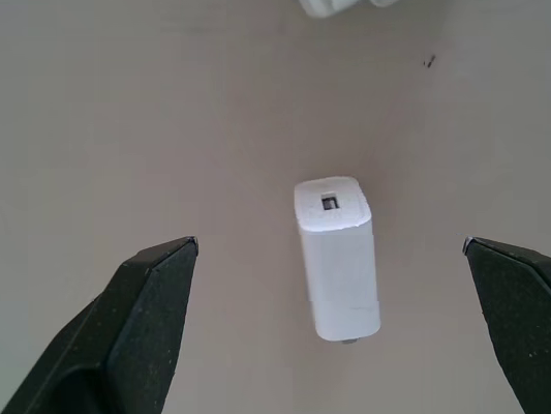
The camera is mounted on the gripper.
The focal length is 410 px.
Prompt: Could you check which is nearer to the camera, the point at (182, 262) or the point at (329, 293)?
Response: the point at (182, 262)

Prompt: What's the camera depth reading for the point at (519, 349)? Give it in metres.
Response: roughly 0.076 meters

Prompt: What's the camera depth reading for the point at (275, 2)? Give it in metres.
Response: roughly 0.128 meters

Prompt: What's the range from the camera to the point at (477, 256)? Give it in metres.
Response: roughly 0.096 meters

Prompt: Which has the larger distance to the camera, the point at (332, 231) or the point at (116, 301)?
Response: the point at (332, 231)

